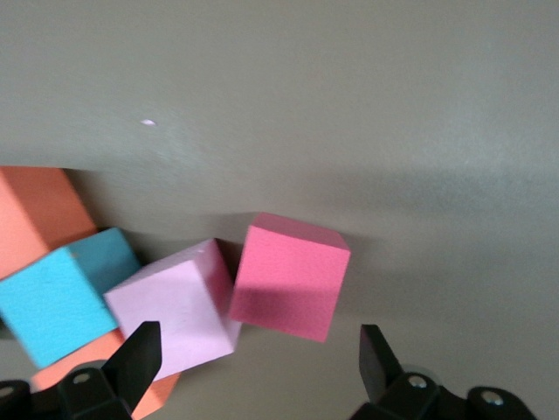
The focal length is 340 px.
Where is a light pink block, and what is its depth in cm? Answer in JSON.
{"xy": [175, 306], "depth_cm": 20.4}
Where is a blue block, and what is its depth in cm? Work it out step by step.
Pixel: (58, 297)
Edge pixels: (50, 254), (96, 338)
Span in the image = √((96 - 50)² + (338 - 254)²) = 96 px
Actual span ≈ 5.8 cm
Depth = focal length · actual span / span in the image = 340 · 5.8 / 96 = 20.5 cm
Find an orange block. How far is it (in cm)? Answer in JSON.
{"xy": [35, 214], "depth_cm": 20.9}
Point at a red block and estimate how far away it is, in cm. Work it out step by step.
Pixel: (293, 276)
Edge pixels: (240, 263), (340, 290)
Span in the image = √((340 - 240)² + (290 - 263)²) = 104 px
Actual span ≈ 6.1 cm
Depth = focal length · actual span / span in the image = 340 · 6.1 / 104 = 19.9 cm
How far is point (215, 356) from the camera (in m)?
0.208
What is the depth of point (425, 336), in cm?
26.5
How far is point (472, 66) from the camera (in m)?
0.238
